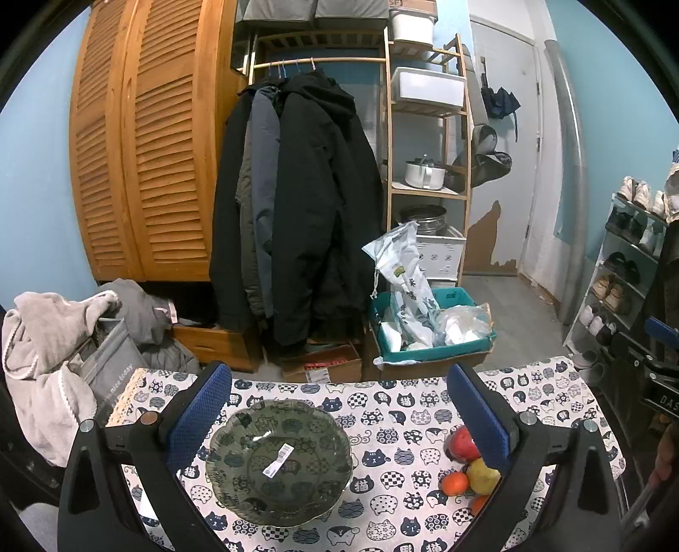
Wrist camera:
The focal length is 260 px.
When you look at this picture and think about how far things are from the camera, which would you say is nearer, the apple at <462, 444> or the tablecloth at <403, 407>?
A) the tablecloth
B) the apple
B) the apple
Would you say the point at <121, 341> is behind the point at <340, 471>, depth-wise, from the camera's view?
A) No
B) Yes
B) Yes
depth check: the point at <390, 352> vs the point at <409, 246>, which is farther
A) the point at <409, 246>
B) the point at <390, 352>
A) the point at <409, 246>
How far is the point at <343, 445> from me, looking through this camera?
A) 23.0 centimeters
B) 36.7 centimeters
B) 36.7 centimeters
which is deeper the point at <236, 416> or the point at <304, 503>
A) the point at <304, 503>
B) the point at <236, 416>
B) the point at <236, 416>
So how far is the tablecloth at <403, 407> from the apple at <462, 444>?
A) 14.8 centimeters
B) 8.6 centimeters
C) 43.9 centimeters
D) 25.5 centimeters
A) 14.8 centimeters
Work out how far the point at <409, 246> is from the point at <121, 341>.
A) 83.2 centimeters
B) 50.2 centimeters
A) 83.2 centimeters
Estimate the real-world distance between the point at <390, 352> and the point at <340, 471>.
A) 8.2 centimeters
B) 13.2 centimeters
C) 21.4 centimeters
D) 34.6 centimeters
D) 34.6 centimeters
